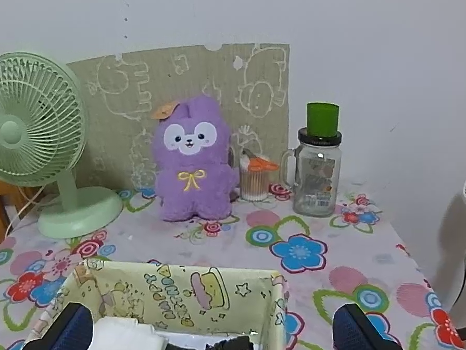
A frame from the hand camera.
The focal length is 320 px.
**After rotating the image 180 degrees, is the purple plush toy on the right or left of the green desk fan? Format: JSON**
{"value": "left"}

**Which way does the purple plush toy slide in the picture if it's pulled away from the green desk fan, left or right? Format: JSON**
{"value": "right"}

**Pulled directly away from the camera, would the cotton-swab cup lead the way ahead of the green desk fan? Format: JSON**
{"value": "yes"}

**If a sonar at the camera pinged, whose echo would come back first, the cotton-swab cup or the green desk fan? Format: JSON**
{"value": "the green desk fan"}

